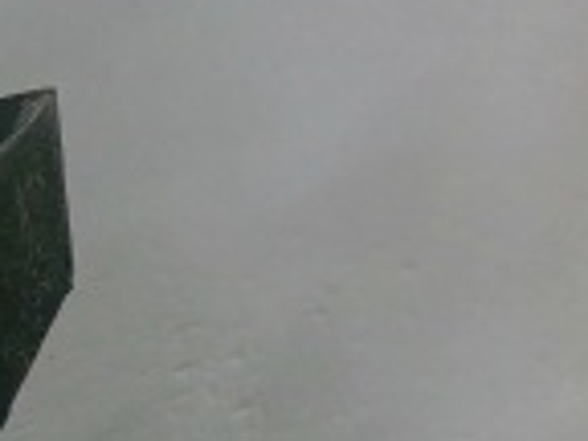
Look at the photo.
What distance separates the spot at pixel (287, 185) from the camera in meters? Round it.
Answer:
roughly 0.18 m
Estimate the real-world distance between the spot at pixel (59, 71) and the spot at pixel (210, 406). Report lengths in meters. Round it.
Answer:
roughly 0.08 m
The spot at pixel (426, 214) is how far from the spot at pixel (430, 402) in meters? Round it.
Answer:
roughly 0.04 m
